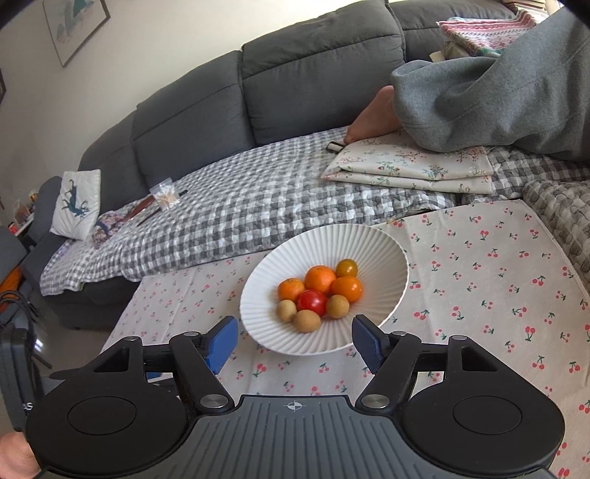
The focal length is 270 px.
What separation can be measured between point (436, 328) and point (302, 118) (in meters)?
0.76

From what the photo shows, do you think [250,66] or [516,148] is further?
[250,66]

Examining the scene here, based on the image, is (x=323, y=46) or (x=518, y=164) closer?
(x=518, y=164)

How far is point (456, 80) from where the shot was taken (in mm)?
365

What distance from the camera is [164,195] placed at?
71.0 cm

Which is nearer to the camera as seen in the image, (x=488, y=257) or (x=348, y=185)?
(x=488, y=257)

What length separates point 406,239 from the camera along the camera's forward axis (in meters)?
0.37

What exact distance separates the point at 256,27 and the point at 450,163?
1019 mm

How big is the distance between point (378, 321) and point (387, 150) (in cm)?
36.7

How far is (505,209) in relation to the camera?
312mm

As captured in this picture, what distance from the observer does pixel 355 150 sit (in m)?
0.53

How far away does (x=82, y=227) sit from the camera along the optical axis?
109.5 cm

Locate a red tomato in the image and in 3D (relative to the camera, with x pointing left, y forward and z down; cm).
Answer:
[312, 301], at (-1.9, 31.7, 5.5)

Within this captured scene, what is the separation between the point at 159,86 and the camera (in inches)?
41.47

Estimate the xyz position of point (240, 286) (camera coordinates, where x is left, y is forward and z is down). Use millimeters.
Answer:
(91, 441, 52)

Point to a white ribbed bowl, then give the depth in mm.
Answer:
(383, 254), 336 mm

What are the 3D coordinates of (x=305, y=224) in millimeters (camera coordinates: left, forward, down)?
(-16, 459, -51)

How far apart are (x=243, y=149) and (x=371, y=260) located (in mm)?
773

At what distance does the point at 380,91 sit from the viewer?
50.9 centimetres
